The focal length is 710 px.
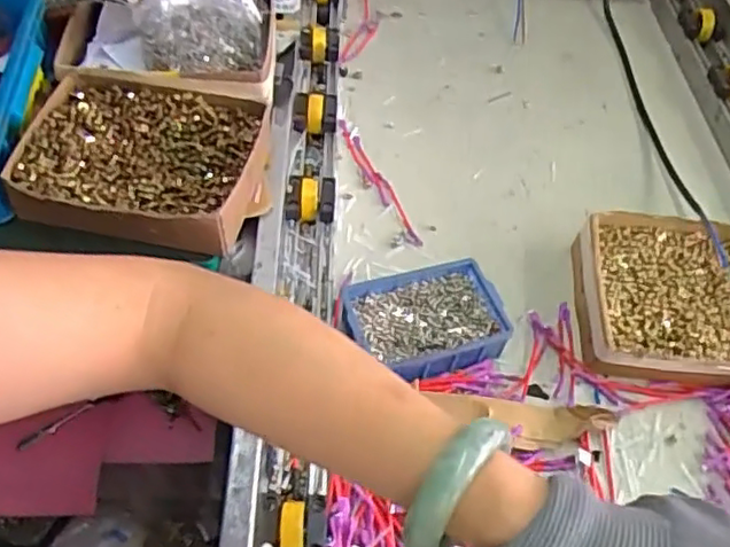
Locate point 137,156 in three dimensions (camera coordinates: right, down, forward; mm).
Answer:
(-227, -117, 705)

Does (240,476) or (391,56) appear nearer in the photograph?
(240,476)

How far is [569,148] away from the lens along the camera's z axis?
0.917m

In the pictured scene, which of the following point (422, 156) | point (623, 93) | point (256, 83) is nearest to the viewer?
point (256, 83)

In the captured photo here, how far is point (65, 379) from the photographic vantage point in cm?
32.1

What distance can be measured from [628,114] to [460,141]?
0.813 ft

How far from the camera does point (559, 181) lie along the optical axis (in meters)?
0.875

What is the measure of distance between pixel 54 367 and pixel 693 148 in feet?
2.979

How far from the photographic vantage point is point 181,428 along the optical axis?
0.989 m

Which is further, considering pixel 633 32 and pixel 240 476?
pixel 633 32

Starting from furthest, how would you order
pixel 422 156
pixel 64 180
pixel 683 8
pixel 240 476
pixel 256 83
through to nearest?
1. pixel 683 8
2. pixel 422 156
3. pixel 256 83
4. pixel 64 180
5. pixel 240 476

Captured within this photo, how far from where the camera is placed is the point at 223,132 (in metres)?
0.721

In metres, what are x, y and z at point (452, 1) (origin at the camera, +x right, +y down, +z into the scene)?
(0.141, -0.438, 1.137)

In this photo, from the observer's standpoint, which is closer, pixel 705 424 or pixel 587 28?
pixel 705 424

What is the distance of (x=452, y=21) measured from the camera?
3.640 feet

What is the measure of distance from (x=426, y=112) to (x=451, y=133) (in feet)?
0.175

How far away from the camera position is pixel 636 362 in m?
0.674

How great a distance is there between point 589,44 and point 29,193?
851 millimetres

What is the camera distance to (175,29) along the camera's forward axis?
773 millimetres

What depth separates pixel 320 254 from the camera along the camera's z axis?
2.465 ft

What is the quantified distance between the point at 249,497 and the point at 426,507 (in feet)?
0.841

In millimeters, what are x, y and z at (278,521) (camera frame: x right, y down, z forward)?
(-66, 188, 539)

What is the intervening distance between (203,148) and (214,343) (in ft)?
1.344
